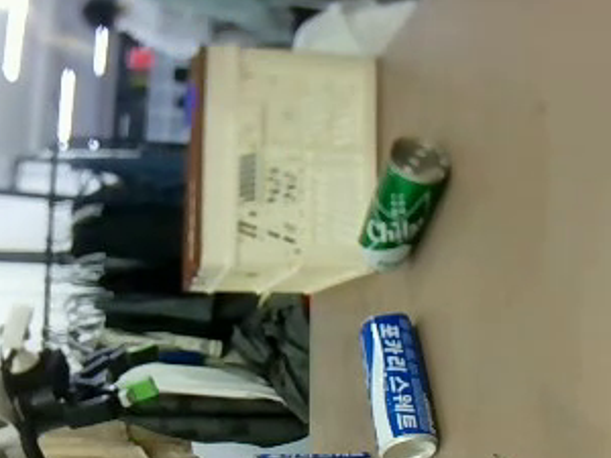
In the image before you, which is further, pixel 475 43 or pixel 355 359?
pixel 355 359

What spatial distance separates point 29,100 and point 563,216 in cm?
481.4

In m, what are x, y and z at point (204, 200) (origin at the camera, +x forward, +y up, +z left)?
(0.793, 0.031, 0.108)

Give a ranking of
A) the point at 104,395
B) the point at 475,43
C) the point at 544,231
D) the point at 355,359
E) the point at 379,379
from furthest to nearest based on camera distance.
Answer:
the point at 355,359 → the point at 104,395 → the point at 379,379 → the point at 475,43 → the point at 544,231

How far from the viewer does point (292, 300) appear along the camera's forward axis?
1906mm

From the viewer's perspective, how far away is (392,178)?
0.633 m

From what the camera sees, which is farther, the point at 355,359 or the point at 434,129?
the point at 355,359

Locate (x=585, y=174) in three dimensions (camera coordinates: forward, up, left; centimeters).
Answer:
(41.4, 3.3, -16.4)

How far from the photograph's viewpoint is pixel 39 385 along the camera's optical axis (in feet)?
2.604

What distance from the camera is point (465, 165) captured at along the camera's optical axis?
0.596 meters

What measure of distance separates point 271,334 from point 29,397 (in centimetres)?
119.8

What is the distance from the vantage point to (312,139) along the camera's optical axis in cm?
82.3

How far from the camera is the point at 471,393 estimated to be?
560mm

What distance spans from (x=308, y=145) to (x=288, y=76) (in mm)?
80

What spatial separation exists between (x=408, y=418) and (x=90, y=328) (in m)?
1.610

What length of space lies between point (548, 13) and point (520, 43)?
0.046 m

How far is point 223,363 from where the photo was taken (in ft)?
6.814

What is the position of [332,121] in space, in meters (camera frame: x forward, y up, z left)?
(0.831, 0.122, -0.031)

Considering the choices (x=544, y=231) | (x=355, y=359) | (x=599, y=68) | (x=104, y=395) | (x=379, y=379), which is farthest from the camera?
(x=355, y=359)

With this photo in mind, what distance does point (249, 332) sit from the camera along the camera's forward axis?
2004 millimetres

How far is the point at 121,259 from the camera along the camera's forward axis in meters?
1.999

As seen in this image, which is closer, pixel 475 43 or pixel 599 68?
pixel 599 68

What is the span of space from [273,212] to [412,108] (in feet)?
0.623
